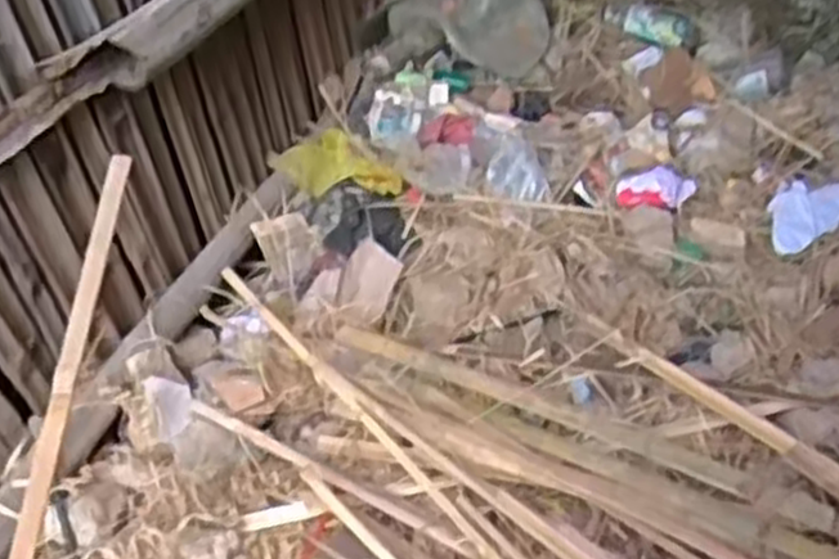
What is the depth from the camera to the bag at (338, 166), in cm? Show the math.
Edge pixels: (270, 160), (405, 186)
Actual size across the line of sight ≈ 19.2 cm
Size in pixels = √((405 − 270)² + (186 − 160)²) = 137 px
Focal length ≈ 970 px
Distance from the camera = focal length × actual size ÷ size in pixels = 970 × 19.2 ÷ 137 = 135.9 cm
